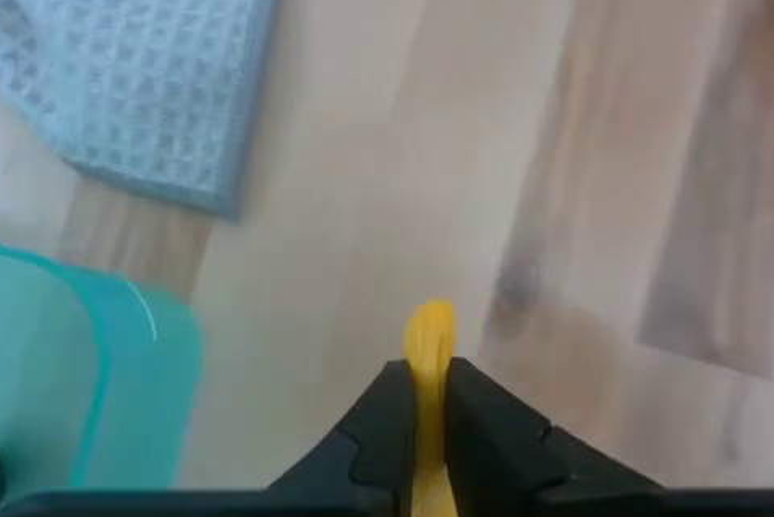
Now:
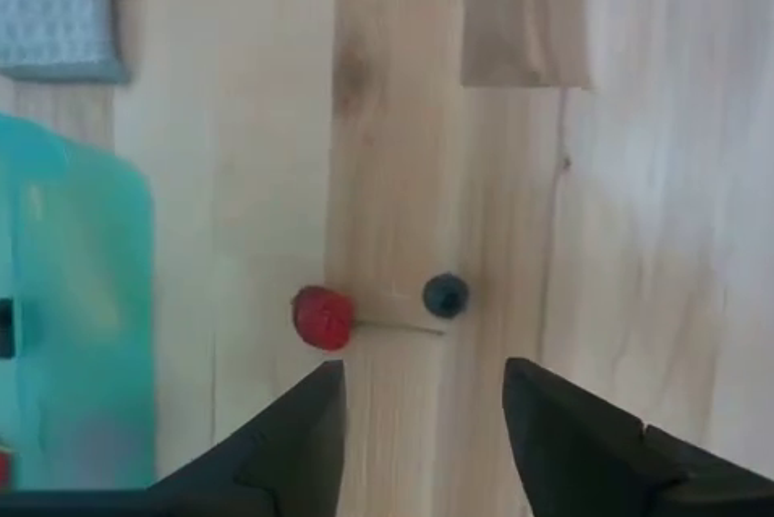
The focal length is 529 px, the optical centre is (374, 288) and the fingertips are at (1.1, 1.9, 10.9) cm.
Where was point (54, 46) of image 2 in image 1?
[161, 161]
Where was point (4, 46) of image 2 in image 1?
[96, 144]
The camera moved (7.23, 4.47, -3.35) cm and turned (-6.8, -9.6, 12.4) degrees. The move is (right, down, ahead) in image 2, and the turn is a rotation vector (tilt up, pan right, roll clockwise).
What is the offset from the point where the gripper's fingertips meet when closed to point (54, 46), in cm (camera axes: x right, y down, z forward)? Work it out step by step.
In image 1: (161, 161)
Lens distortion: small
Corrected for the turn = (161, 161) rotated by (6.8, 9.6, -12.4) degrees = (225, 141)
Parallax in x = 225 - 54 = 171 px
Pixels from centre = 225 - 374 = -149 px
Depth = (focal length * move right - pixels from centre * move ahead) / parallax = (529 * 7.23 - (-149) * (-3.35)) / 171 = (3824.67 - 499.15) / 171 = 3325.52 / 171 = 19.4 cm
Right of the camera ~ -11.9 cm
Down from the camera ~ -9.0 cm
Offset = (right, down, depth) - fingertips = (-11.9, -9.0, 19.4) - (1.1, 1.9, 10.9) = (-13.0, -10.9, 8.5) cm
Is that point where the fingertips would close? no
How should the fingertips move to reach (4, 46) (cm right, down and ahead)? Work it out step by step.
In image 1: (96, 144)
Lens distortion: small
Corrected for the turn = (96, 144) rotated by (6.8, 9.6, -12.4) degrees = (164, 140)
Parallax in x = 164 - 4 = 160 px
Pixels from centre = 164 - 374 = -210 px
Depth = (focal length * move right - pixels from centre * move ahead) / parallax = (529 * 7.23 - (-210) * (-3.35)) / 160 = (3824.67 - 703.5) / 160 = 3121.17 / 160 = 19.5 cm
Right of the camera ~ -13.9 cm
Down from the camera ~ -9.1 cm
Offset = (right, down, depth) - fingertips = (-13.9, -9.1, 19.5) - (1.1, 1.9, 10.9) = (-15.0, -11.0, 8.6) cm
Is that point where the fingertips would close? no
